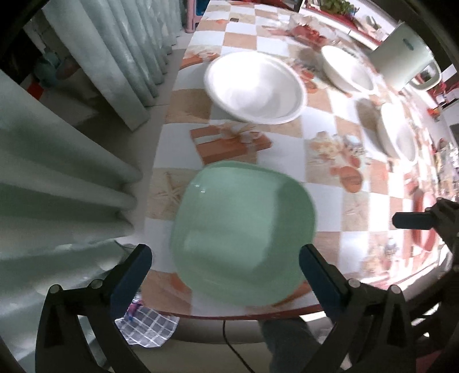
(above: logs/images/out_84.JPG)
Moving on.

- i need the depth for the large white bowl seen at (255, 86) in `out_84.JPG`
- About 22.2 centimetres.
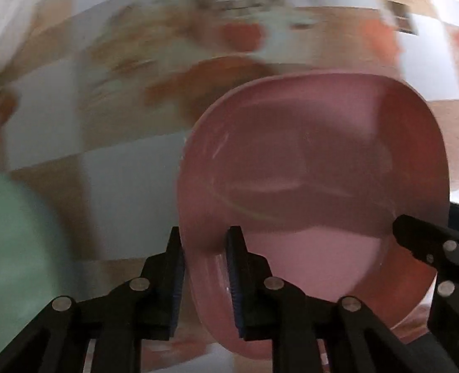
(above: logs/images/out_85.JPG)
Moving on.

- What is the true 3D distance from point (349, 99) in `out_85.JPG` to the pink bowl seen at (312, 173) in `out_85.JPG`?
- I get 3.9 centimetres.
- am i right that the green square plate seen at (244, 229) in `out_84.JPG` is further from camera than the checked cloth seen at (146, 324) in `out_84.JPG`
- No.
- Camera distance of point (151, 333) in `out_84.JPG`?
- It's about 44.2 centimetres away.
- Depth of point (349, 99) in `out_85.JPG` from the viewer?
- Its depth is about 10.3 centimetres.
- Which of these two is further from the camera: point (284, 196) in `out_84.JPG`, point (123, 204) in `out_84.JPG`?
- I think point (123, 204) in `out_84.JPG`.
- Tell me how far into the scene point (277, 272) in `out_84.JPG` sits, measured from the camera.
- Estimated at 18.3 centimetres.
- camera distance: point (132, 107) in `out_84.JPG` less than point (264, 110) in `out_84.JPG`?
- No.
